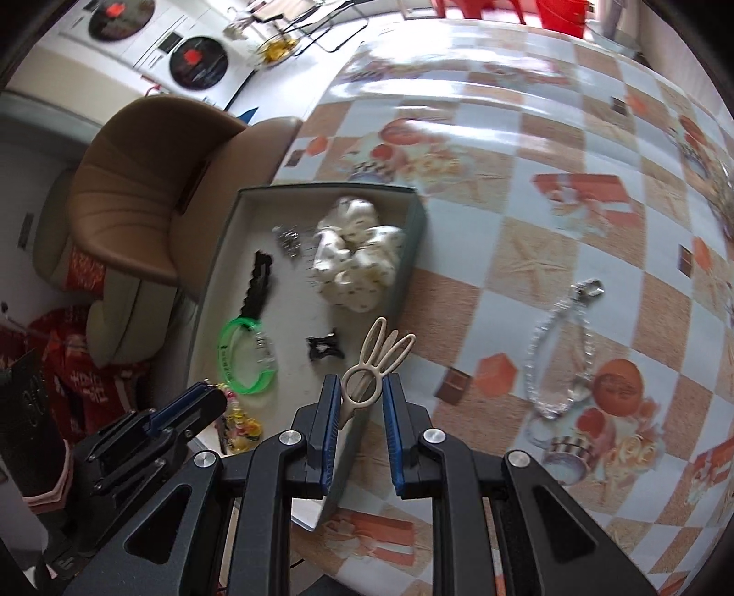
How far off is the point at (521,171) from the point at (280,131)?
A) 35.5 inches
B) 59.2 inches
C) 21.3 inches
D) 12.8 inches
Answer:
C)
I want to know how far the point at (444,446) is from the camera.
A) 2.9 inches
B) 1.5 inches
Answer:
A)
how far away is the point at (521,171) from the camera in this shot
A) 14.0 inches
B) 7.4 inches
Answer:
B)
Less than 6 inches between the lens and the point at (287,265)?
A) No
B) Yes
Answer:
A)
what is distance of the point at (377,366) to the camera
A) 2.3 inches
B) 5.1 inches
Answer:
B)
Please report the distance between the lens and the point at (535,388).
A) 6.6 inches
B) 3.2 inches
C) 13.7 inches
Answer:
A)
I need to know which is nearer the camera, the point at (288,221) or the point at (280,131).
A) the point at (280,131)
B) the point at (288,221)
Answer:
B)
